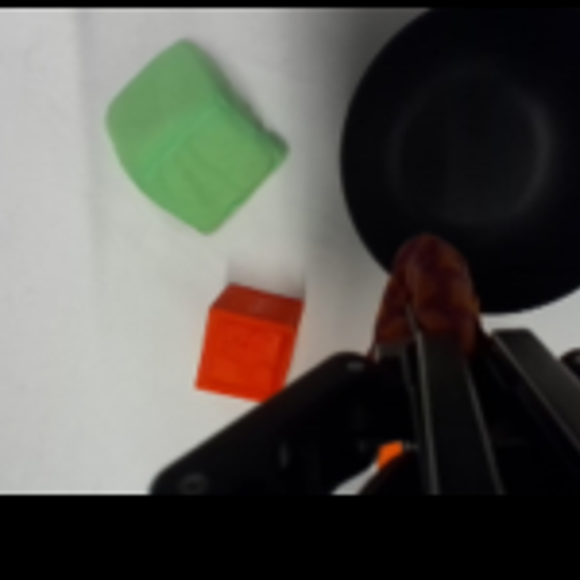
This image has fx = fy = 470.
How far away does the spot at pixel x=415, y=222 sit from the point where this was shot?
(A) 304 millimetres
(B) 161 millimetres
A

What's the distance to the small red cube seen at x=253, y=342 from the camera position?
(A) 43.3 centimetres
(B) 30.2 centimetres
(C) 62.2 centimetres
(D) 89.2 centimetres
B

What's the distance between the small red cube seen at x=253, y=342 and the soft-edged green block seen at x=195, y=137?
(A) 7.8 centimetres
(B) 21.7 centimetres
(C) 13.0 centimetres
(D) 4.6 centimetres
C

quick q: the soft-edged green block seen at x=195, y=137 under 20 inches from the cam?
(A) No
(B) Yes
B

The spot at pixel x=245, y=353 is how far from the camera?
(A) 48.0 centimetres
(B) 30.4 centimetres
B

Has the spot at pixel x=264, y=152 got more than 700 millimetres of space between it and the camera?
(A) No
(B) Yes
A

